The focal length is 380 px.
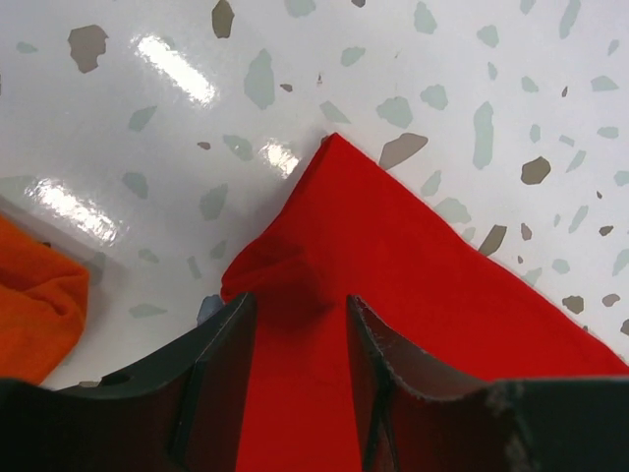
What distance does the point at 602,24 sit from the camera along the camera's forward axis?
19.2 cm

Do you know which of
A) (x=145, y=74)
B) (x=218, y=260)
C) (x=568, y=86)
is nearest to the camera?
(x=145, y=74)

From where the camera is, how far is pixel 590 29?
0.191m

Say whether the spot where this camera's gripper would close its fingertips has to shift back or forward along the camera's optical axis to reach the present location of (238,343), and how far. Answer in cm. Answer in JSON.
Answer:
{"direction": "back", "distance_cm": 3.6}

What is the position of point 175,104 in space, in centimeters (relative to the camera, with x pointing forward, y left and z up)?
(15.1, 5.8, 5.3)

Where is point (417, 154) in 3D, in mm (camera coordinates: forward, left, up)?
(183, -46, 40)

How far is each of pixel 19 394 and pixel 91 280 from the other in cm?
14.0

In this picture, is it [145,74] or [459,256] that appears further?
[459,256]

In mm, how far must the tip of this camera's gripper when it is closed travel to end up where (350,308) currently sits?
24

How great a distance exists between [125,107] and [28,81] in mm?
32

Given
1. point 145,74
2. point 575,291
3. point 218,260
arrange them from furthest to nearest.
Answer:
point 575,291
point 218,260
point 145,74

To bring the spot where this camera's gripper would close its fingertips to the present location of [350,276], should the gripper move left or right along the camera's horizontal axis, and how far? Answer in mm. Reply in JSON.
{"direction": "right", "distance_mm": 22}

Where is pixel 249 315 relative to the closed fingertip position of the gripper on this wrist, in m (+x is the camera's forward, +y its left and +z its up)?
(-0.017, 0.016, -0.002)

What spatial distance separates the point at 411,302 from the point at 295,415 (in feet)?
0.263

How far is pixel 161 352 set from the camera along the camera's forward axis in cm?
9.0

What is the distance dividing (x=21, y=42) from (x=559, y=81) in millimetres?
236

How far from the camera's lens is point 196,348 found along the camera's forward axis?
9.1 centimetres

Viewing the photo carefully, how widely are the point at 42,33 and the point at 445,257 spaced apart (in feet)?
0.626

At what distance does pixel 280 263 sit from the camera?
0.564 feet

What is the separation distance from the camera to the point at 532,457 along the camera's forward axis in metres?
0.030

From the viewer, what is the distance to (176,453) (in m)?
0.064

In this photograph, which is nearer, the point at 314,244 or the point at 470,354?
the point at 314,244

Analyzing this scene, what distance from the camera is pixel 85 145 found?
14.6 cm

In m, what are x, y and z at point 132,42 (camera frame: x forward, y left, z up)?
(0.142, 0.071, 0.074)

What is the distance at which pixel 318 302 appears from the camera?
0.179 m

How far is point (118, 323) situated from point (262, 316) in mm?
62

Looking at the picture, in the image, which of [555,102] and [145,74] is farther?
[555,102]
